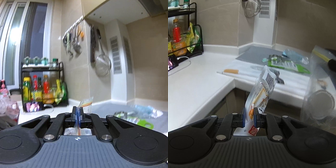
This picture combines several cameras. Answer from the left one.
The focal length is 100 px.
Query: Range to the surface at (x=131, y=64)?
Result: 71.8 cm.
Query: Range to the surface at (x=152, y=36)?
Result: 55.6 cm.
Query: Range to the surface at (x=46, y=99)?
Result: 76.9 cm.
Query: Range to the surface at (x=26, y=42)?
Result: 90.2 cm.
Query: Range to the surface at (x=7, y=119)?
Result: 51.7 cm.
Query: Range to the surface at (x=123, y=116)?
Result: 48.0 cm.
